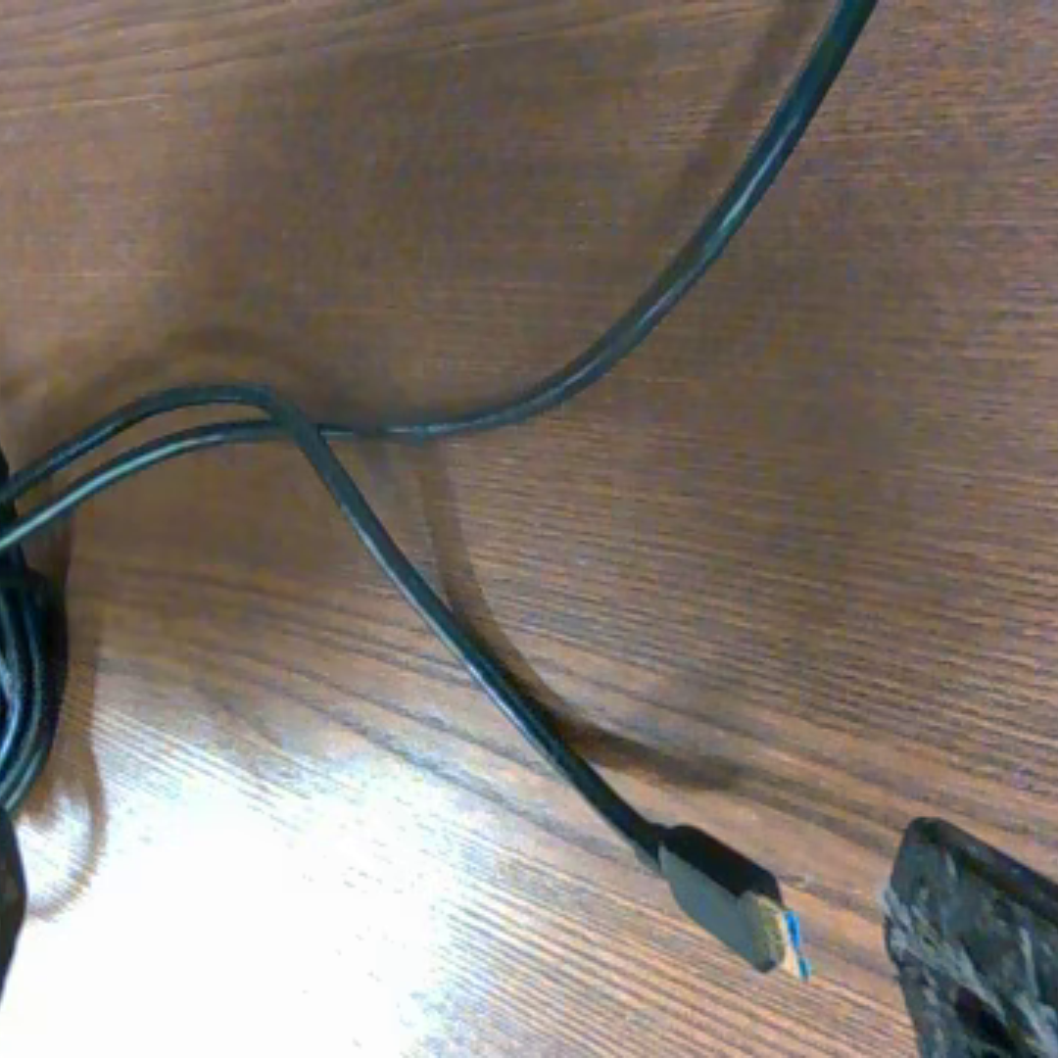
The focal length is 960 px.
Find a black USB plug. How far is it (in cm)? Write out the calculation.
Position in the image: (727, 894)
Edges: (662, 844), (800, 948)
Apparent size = sqrt((800 - 662)**2 + (948 - 844)**2) = 173 px
True size ~ 2.7 cm
Distance = focal length * true size / apparent size = 960 * 2.7 / 173 = 15.0 cm
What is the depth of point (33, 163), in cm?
31.4
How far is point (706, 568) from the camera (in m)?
0.178
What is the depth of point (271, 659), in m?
0.239
